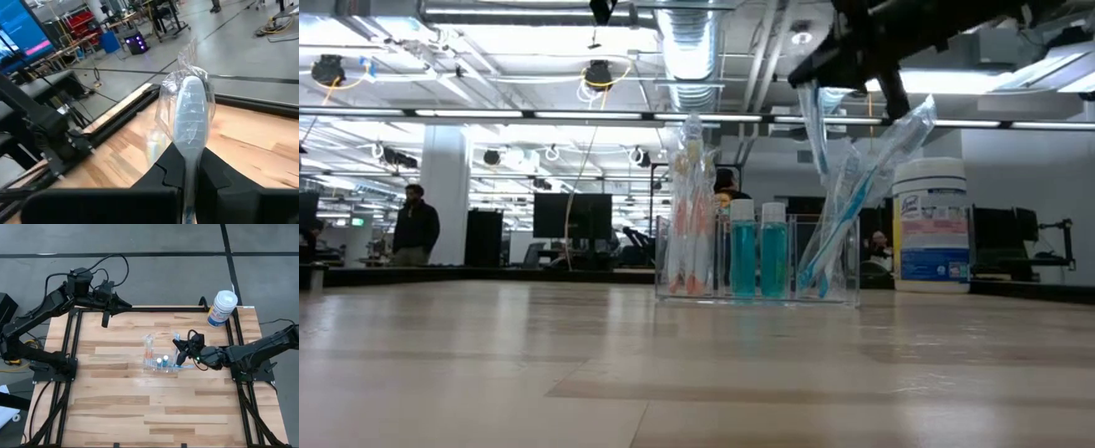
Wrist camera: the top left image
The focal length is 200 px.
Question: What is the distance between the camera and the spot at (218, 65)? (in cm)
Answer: 278.5 cm.

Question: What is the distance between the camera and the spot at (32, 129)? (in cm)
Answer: 53.4 cm.

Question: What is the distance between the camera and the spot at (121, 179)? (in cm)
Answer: 47.0 cm.

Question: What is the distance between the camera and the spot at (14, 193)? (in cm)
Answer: 53.6 cm.

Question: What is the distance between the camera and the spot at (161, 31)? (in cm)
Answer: 549.6 cm.

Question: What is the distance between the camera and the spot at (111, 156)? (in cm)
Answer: 56.3 cm.

